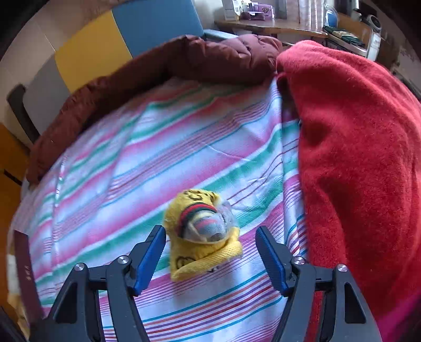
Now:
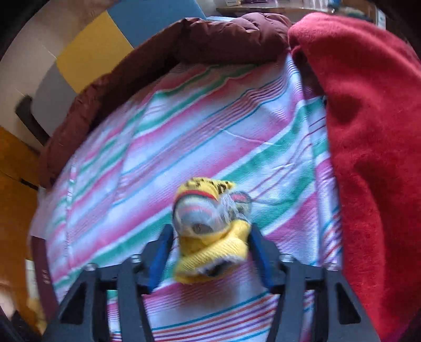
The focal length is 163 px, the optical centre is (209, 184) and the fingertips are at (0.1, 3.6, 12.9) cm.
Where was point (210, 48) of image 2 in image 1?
[205, 67]
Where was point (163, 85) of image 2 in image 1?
[157, 97]
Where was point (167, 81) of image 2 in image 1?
[161, 94]
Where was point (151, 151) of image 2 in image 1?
[142, 158]
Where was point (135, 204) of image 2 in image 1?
[125, 205]
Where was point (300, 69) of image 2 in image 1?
[282, 94]
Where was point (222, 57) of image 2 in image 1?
[214, 77]
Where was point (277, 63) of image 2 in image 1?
[263, 86]
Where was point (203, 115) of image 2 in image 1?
[191, 130]
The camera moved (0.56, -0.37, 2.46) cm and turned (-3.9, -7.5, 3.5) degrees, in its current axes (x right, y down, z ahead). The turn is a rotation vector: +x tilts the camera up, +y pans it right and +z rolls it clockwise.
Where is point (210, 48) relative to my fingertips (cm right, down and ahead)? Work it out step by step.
Match in image 1: (205, 67)
Lens distortion: too large to triangulate
Depth by eye ≈ 17.4 cm
Right of the camera ≈ 0.2 cm
Down from the camera ≈ -19.9 cm
Offset = (right, down, depth) - fingertips = (0.2, -19.9, 17.4) - (0.1, 3.6, 12.9) = (0.1, -23.5, 4.5) cm
If I closed now, would that point be between the fingertips? no
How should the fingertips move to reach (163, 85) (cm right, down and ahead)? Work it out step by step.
Match in image 1: (157, 97)
Lens distortion: too large to triangulate
Depth by eye ≈ 22.8 cm
Right of the camera ≈ -7.8 cm
Down from the camera ≈ -16.7 cm
Offset = (right, down, depth) - fingertips = (-7.8, -16.7, 22.8) - (0.1, 3.6, 12.9) = (-7.9, -20.3, 9.9) cm
If I closed now, would that point be between the fingertips? no
